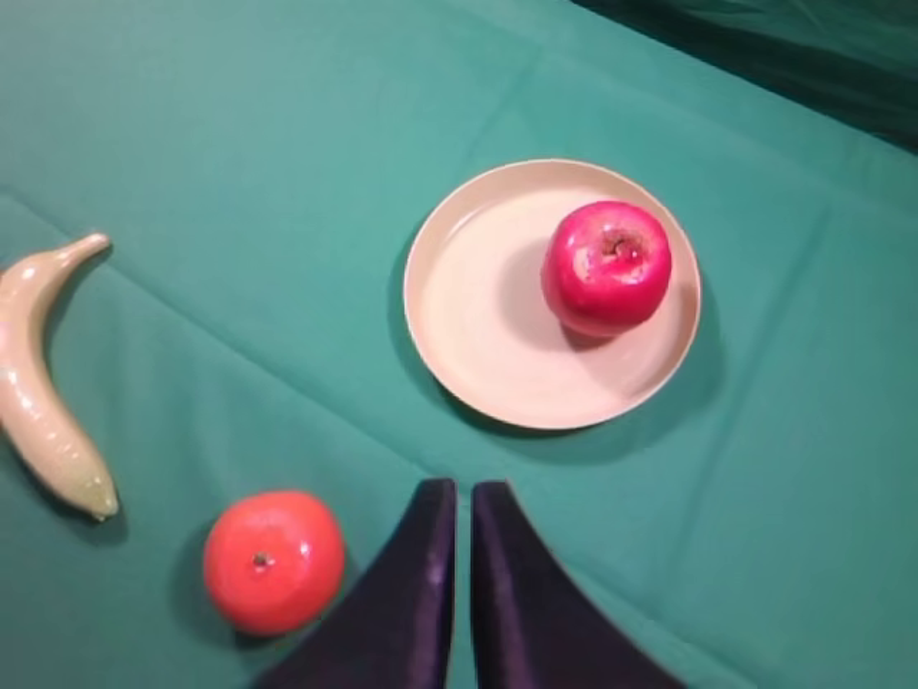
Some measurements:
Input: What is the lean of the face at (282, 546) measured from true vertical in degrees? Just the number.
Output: 76
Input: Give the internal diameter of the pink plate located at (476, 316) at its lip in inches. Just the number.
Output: 7.0
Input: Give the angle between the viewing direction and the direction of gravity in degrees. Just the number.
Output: 19
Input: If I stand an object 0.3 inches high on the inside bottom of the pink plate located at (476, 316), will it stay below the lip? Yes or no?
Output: Yes
